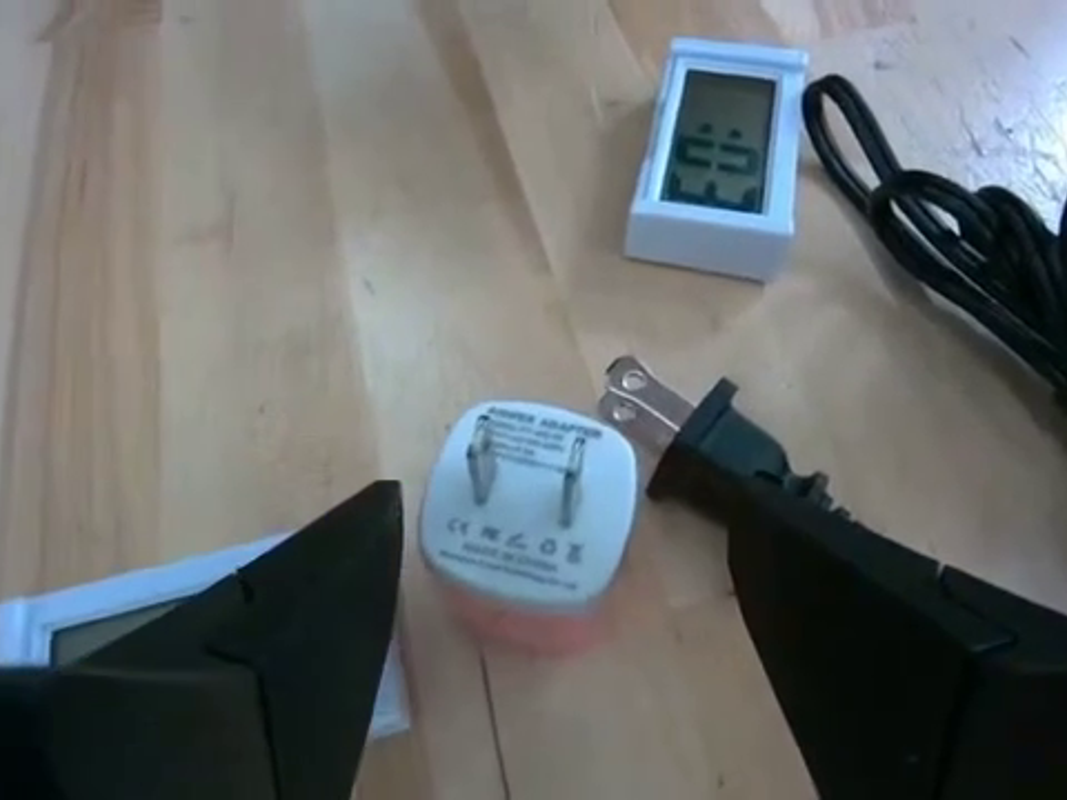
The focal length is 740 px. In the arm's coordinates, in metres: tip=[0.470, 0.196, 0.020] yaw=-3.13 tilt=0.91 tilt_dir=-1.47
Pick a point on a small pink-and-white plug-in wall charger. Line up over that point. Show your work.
Small pink-and-white plug-in wall charger: pixel (525, 530)
Spot straight below the gripper: (583, 523)
Error right in the image ≈ -0.008 m
Error up in the image ≈ -0.004 m
Image right, in the arm's axes = (cos(yaw), sin(yaw)) = (cos(-3.13), sin(-3.13)) = (-1.000, -0.012)
Image up, in the arm's axes = (-sin(yaw), cos(yaw)) = (0.012, -1.000)
Move = error right × image right + error up × image up = -0.008 × (-1.000, -0.012) + (-0.004) × (0.012, -1.000) = (0.008, 0.004) m
Goal = tip + move = (0.470, 0.196) + (0.008, 0.004) = (0.478, 0.200) m
Distance to move = √(0.008² + 0.004²) = 0.009 m
Already lined up (within 0.02 m)? 0.009 < 0.02, so yes
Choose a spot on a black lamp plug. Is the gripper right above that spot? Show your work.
Black lamp plug: pixel (716, 445)
Spot straight below the gripper: (583, 523)
Error right in the image ≈ 0.024 m
Error up in the image ≈ 0.018 m
Image right, in the arm's axes = (cos(yaw), sin(yaw)) = (cos(-3.13), sin(-3.13)) = (-1.000, -0.012)
Image up, in the arm's axes = (-sin(yaw), cos(yaw)) = (0.012, -1.000)
Move = error right × image right + error up × image up = 0.024 × (-1.000, -0.012) + 0.018 × (0.012, -1.000) = (-0.024, -0.018) m
Goal = tip + move = (0.470, 0.196) + (-0.024, -0.018) = (0.446, 0.178) m
Distance to move = √((-0.024)² + (-0.018)²) = 0.030 m
Lined up (within 0.02 m)? 0.030 ≥ 0.02, so no
